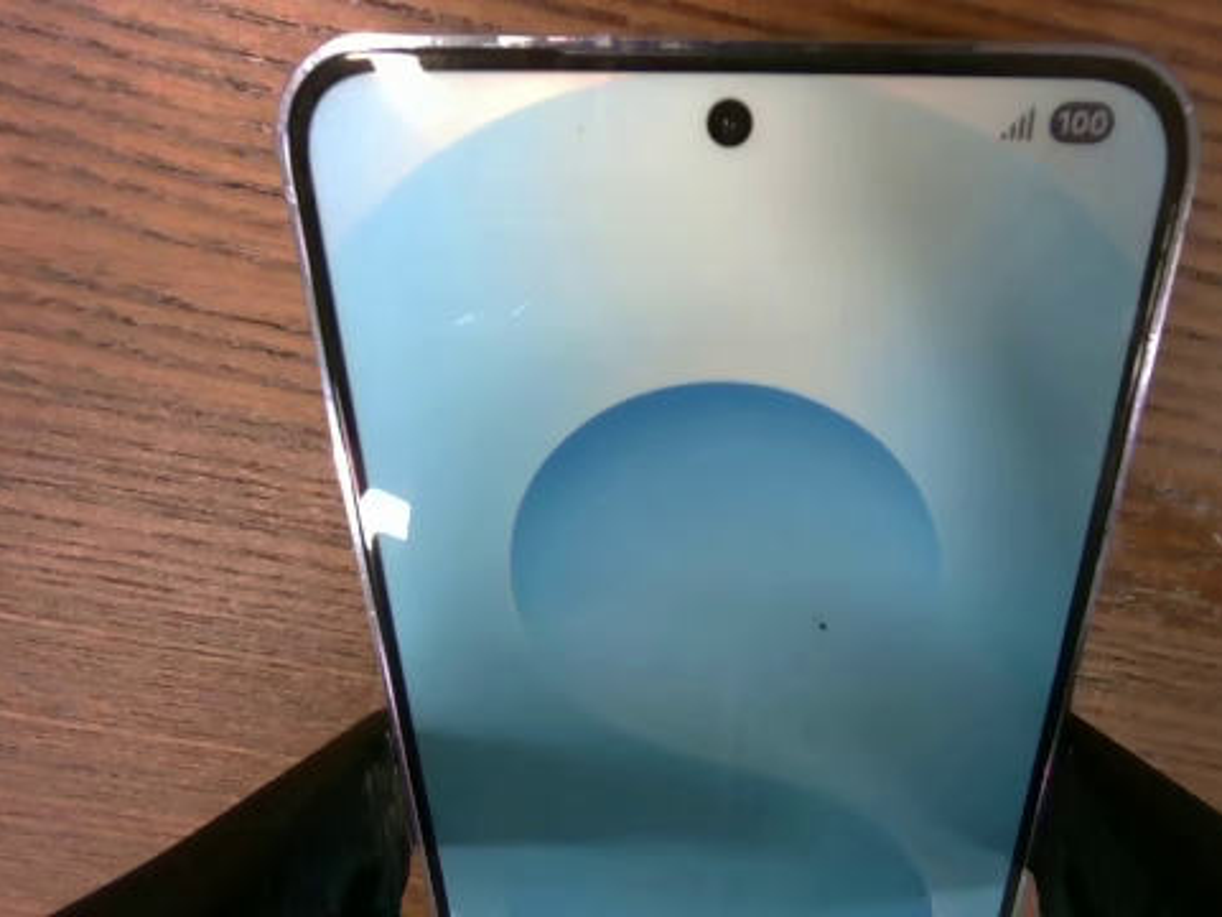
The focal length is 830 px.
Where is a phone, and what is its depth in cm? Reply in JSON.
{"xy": [742, 284], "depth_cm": 6.5}
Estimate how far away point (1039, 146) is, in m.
0.062
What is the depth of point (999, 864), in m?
0.089
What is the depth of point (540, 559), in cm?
7.4
